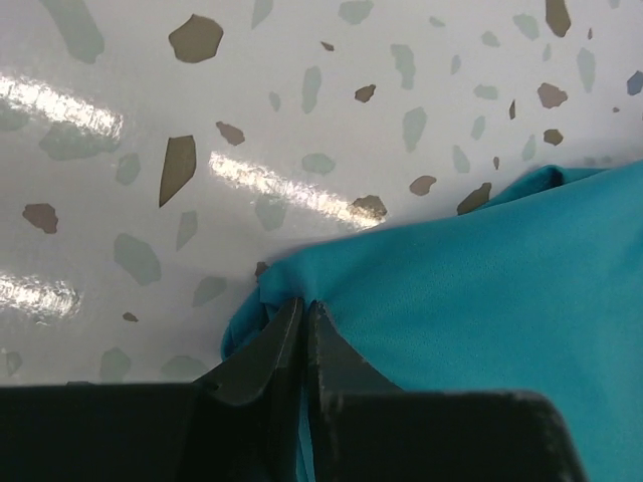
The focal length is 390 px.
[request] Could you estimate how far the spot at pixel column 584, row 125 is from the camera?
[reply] 20.9cm
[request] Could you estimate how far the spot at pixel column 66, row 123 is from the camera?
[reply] 12.5cm
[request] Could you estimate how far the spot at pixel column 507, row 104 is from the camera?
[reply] 18.9cm
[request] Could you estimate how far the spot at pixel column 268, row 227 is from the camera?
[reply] 15.5cm
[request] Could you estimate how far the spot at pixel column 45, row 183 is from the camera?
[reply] 12.6cm
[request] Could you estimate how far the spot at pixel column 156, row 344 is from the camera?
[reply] 14.7cm
